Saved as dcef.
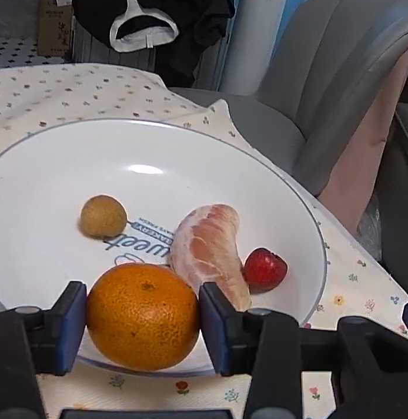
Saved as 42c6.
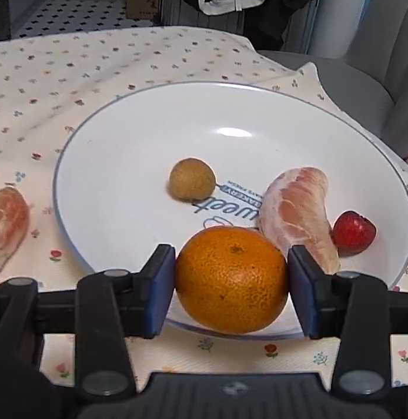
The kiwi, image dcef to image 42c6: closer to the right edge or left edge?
Right edge
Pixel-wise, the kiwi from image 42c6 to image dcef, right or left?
Left
